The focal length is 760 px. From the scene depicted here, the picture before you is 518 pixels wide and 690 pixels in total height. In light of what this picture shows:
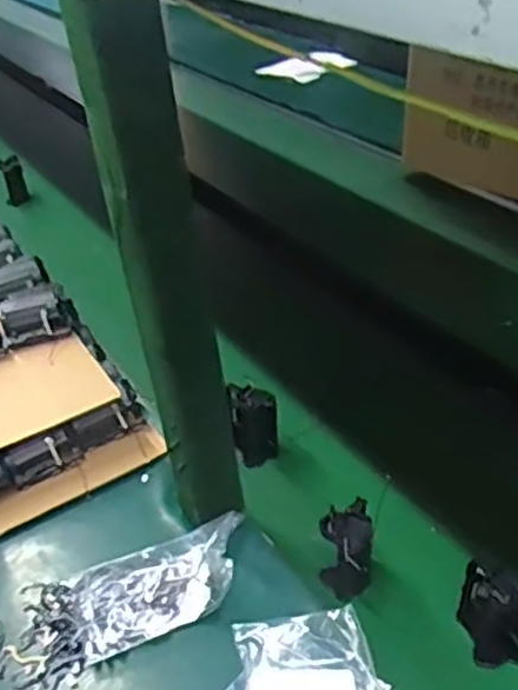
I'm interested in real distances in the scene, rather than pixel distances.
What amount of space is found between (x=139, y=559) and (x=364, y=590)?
7.38 inches

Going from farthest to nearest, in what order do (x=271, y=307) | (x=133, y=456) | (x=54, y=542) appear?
(x=271, y=307), (x=133, y=456), (x=54, y=542)

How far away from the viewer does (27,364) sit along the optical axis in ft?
2.655

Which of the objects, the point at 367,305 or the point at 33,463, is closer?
the point at 33,463

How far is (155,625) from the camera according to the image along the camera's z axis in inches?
21.95

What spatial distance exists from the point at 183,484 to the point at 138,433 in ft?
0.532

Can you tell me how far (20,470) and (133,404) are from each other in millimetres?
127

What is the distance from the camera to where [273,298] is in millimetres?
917

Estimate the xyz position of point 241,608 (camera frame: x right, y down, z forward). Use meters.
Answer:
(-0.014, 0.207, 0.574)

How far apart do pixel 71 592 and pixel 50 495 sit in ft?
0.428

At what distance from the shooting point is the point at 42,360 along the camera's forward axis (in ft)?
2.635

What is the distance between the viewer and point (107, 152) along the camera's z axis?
1.516 feet

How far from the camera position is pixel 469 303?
94.3cm

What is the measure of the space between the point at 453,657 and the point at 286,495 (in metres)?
0.216

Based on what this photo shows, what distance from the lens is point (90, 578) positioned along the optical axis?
23.68 inches

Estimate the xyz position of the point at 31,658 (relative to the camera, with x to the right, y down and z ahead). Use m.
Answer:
(-0.176, 0.241, 0.557)

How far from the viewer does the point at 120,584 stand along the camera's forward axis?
0.581 meters

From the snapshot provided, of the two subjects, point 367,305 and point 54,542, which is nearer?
point 54,542

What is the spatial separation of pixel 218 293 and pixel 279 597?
0.391 m

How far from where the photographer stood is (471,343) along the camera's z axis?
2.981 ft

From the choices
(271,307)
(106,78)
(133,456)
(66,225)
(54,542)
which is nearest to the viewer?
(106,78)

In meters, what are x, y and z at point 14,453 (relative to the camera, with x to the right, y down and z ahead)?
(-0.228, 0.102, 0.702)

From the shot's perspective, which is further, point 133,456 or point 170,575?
point 133,456
